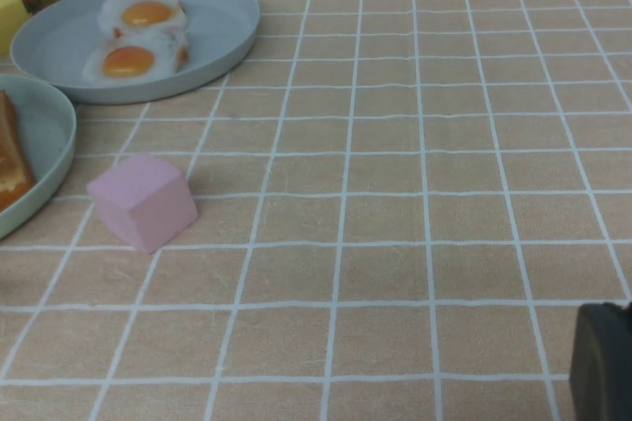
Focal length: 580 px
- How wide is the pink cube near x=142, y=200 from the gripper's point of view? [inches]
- Around 2.0 inches
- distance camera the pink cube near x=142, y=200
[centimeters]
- Around 28.7 centimeters
